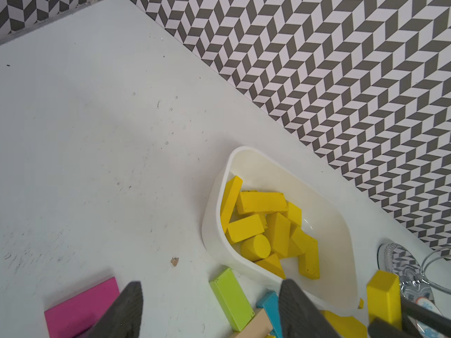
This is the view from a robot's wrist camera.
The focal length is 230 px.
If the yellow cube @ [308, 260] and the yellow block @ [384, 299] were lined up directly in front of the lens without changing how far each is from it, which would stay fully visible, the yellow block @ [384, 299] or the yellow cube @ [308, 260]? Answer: the yellow block
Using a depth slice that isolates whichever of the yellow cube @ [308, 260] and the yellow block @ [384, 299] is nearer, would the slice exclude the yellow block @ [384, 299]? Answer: no
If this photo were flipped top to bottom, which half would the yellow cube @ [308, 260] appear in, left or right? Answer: right
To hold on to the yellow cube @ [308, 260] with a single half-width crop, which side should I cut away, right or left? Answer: left
